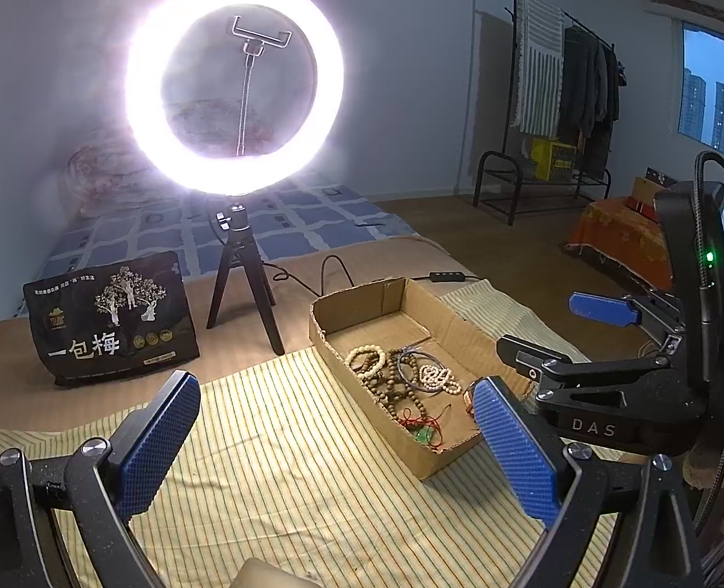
<question>The spot at x=489, y=409 or the spot at x=513, y=18, farther from camera?
1. the spot at x=489, y=409
2. the spot at x=513, y=18</question>
<answer>2</answer>
<question>Say the depth of the spot at x=345, y=58.
1. 1.02 m
2. 1.46 m
3. 0.71 m</question>
<answer>2</answer>
<question>Of the spot at x=406, y=126 and the spot at x=287, y=143, which lies nearer to the camera?
1. the spot at x=287, y=143
2. the spot at x=406, y=126</question>
<answer>1</answer>
